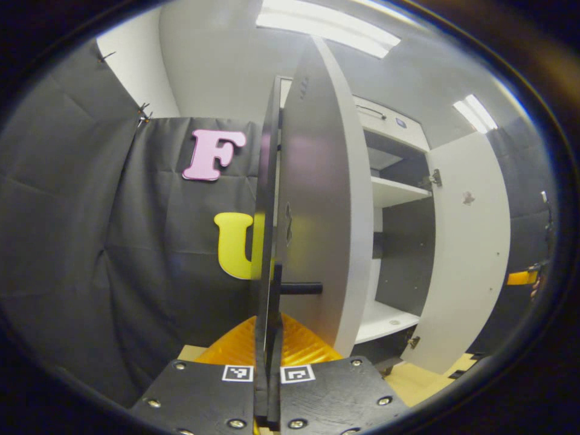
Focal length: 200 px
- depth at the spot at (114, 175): 20.1 inches
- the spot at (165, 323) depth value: 21.4 inches
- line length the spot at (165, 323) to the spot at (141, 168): 29.6 inches
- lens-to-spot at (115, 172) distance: 20.3 inches
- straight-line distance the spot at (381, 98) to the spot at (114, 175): 91.2 inches
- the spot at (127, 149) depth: 22.5 inches
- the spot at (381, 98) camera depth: 59.1 inches
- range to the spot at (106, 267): 17.5 inches
